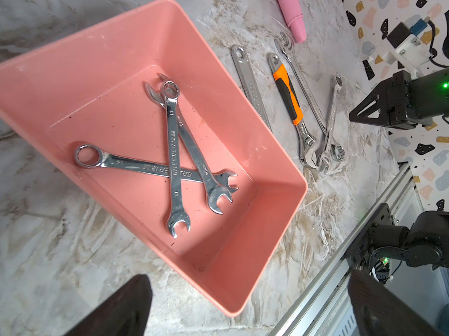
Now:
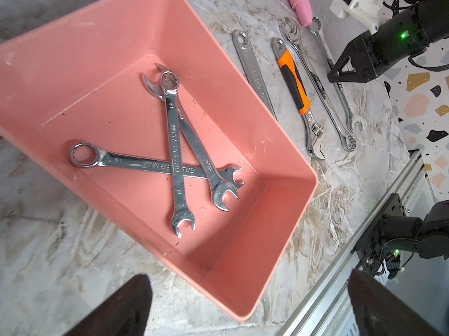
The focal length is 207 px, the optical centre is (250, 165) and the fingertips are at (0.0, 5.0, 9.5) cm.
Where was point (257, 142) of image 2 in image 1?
[251, 150]
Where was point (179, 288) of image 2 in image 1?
[173, 288]
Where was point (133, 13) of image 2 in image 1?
[140, 29]
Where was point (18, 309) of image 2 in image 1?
[17, 301]
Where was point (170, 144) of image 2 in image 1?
[169, 148]
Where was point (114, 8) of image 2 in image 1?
[124, 24]
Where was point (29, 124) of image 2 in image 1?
[39, 126]
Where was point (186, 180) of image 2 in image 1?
[183, 184]
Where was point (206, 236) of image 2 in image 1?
[200, 238]
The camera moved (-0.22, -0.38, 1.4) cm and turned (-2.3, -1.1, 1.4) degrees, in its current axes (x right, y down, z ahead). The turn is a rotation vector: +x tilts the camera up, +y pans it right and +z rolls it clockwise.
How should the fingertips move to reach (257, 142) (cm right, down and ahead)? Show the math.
Same point in image 1: (251, 150)
Lens distortion: small
Without the rotation = (251, 150) rotated by (2.3, 1.1, -1.4) degrees = (255, 142)
Disparity in x = 255 - 257 = -2 px, too small to triangulate
Depth by eye ≈ 24.6 cm
Right of the camera ≈ 0.7 cm
Down from the camera ≈ -2.6 cm
Offset = (right, down, depth) - fingertips = (0.7, -2.6, 24.6) - (0.0, 5.0, 9.5) = (0.7, -7.6, 15.1) cm
Between the fingers? no
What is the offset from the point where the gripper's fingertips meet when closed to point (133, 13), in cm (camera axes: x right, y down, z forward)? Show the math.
Same point in image 1: (140, 29)
Lens distortion: small
Without the rotation = (140, 29) rotated by (2.3, 1.1, -1.4) degrees = (139, 21)
Disparity in y = 21 - 13 = 8 px, too small to triangulate
Depth by eye ≈ 16.6 cm
Right of the camera ≈ -9.4 cm
Down from the camera ≈ -11.5 cm
Offset = (right, down, depth) - fingertips = (-9.4, -11.5, 16.6) - (0.0, 5.0, 9.5) = (-9.4, -16.5, 7.1) cm
Between the fingers? no
